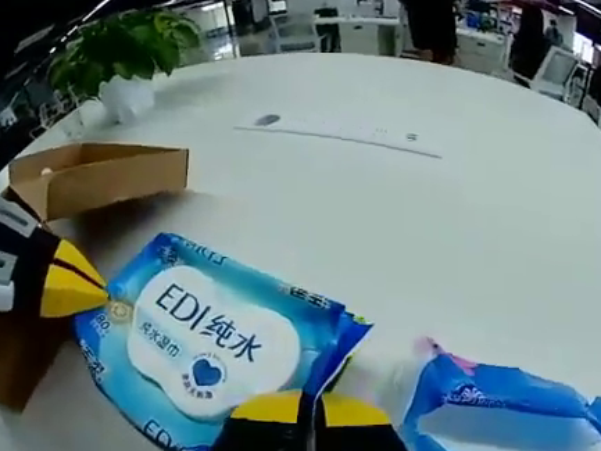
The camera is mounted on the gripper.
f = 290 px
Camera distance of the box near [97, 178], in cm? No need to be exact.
19 cm.

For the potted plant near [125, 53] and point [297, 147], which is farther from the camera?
The potted plant near [125, 53].

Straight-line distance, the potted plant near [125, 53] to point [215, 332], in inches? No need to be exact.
26 in.

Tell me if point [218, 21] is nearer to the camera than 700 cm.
Yes.

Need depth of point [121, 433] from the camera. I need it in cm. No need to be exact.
13 cm.

